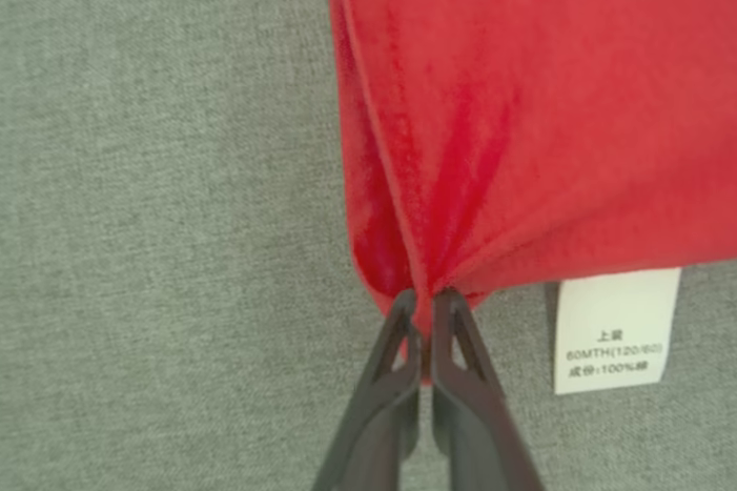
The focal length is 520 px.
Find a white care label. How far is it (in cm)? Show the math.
Pixel: (616, 308)
Opposite edges: (556, 336), (671, 326)
Size in pixels = sqrt((671 - 556)^2 + (336 - 326)^2) = 115 px
Physical size: about 2.7 cm
Depth = focal length * physical size / size in pixels = 520 * 2.7 / 115 = 12.2 cm
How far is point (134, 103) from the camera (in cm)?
12.1
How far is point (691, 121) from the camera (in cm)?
11.6
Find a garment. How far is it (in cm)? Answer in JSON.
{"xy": [677, 77], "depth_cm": 11.7}
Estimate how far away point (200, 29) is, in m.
0.122
